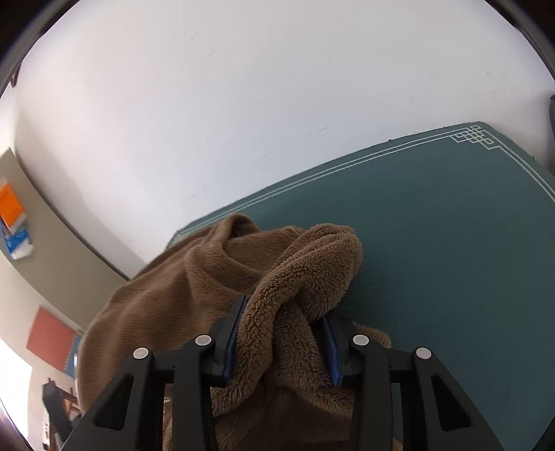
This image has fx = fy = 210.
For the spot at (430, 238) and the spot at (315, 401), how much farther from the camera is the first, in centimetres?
9.4

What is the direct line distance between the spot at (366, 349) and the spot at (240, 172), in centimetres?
50.7

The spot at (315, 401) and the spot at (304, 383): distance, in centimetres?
1.1

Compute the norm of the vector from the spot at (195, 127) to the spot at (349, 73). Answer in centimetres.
35.8

